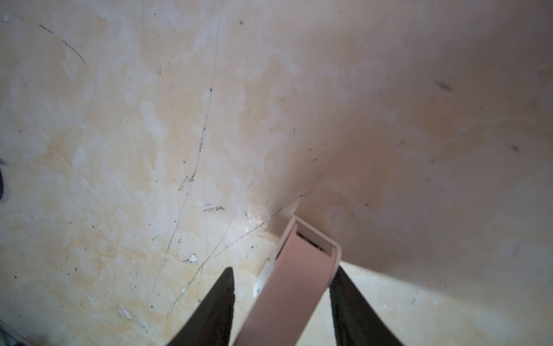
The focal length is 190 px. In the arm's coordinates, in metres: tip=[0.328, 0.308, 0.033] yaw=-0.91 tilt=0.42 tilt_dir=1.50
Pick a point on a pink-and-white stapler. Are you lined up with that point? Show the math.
Pink-and-white stapler: pixel (299, 263)
Spot straight below the gripper: (278, 279)
Error right in the image ≈ 0.013 m
Error up in the image ≈ 0.017 m
Image right, in the arm's axes = (cos(yaw), sin(yaw)) = (cos(-0.91), sin(-0.91)) = (0.614, -0.790)
Image up, in the arm's axes = (-sin(yaw), cos(yaw)) = (0.790, 0.614)
Move = error right · image right + error up · image up = 0.013 · (0.614, -0.790) + 0.017 · (0.790, 0.614) = (0.021, 0.000) m
New position = tip + move = (0.328, 0.308) + (0.021, 0.000) = (0.349, 0.308) m
Distance to move = √(0.021² + 0.000²) = 0.021 m
Lined up (within 0.02 m)? 0.021 ≥ 0.02, so no
